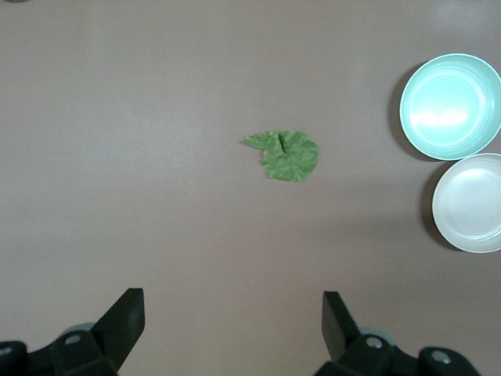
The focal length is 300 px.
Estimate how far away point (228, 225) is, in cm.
63.6
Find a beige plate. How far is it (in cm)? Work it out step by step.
Pixel: (470, 202)
Edges: (466, 158), (466, 251)
Apparent size = 251 - 158 = 93 px
Real size: about 18.6 cm
Distance = focal length * real size / apparent size = 300 * 18.6 / 93 = 60.0 cm
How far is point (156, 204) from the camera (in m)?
0.636
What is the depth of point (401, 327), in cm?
64.6
